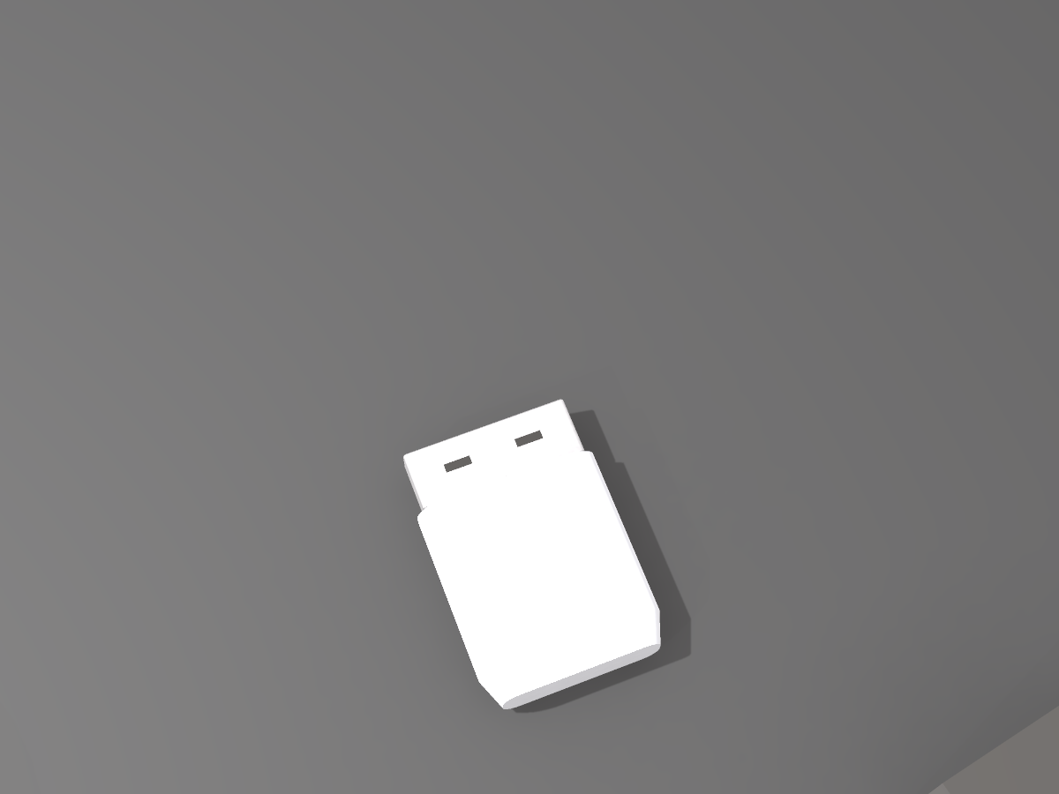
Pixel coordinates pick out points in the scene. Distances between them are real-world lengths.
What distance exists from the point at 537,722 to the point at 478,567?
30mm

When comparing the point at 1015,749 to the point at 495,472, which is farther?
the point at 495,472

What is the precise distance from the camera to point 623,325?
13.82 inches

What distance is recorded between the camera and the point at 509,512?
1.066 feet

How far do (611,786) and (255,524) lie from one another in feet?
0.270

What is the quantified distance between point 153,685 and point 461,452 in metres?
0.070

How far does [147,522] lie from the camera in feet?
1.098

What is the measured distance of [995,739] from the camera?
321 millimetres

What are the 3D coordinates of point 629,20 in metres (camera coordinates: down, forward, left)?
(-0.080, 0.378, -0.021)

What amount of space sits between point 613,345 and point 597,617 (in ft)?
0.193

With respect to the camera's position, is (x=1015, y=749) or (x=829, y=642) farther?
(x=829, y=642)

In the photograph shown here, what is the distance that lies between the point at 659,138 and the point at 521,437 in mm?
75

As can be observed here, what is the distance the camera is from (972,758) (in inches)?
12.59

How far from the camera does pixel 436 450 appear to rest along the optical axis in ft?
1.087

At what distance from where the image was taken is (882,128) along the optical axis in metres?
0.368

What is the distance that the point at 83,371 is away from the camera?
0.346 meters

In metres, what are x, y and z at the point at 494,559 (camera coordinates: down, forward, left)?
(0.029, 0.322, 0.006)

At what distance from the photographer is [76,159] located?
0.364 meters

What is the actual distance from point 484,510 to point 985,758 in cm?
10.0

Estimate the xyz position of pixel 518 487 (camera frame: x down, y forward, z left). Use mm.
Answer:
(17, 327, 2)
